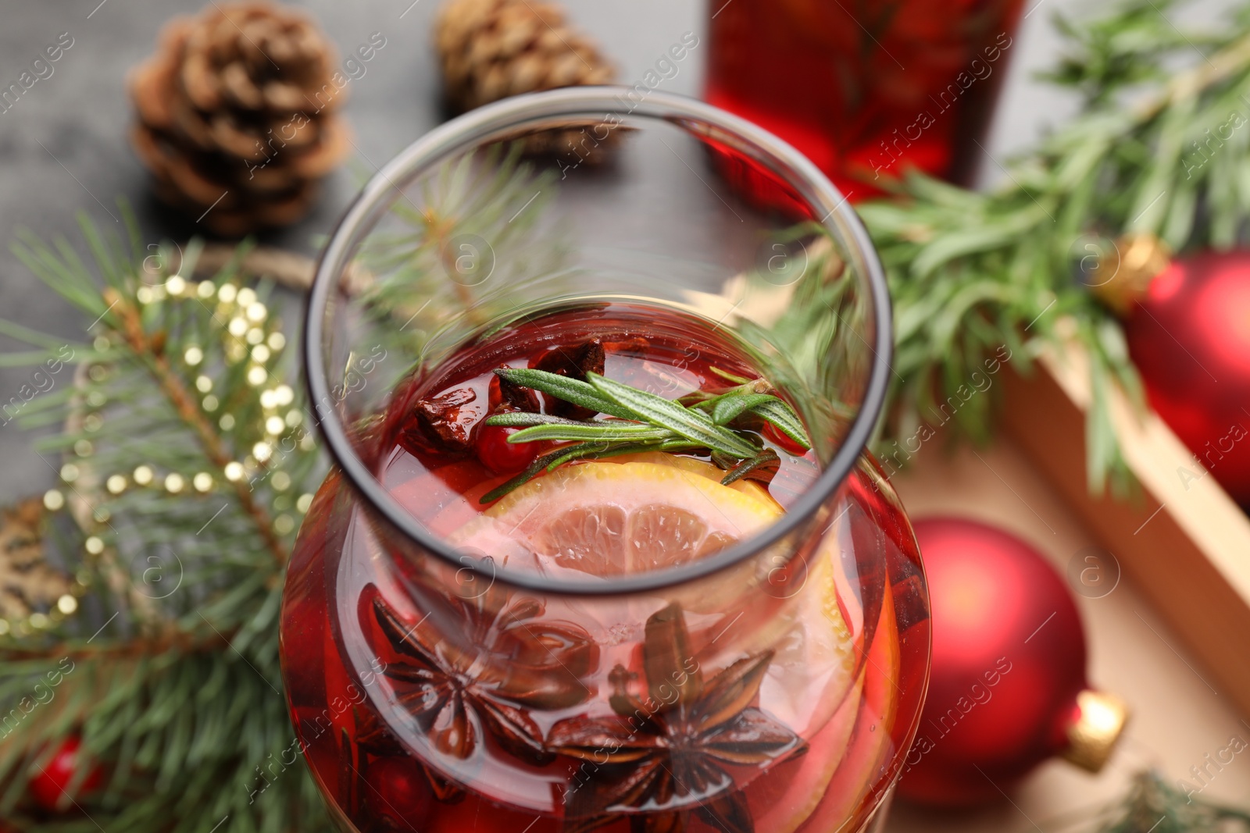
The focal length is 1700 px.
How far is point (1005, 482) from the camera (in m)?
0.36
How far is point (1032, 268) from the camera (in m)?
0.34
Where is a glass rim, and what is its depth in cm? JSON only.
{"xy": [512, 121], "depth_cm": 21.2}
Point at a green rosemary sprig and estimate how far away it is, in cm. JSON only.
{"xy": [647, 425], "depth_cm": 21.7}
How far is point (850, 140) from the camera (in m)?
0.37
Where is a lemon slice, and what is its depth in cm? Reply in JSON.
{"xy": [619, 517], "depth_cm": 21.2}
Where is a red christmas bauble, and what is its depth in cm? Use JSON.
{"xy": [999, 668], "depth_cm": 29.7}
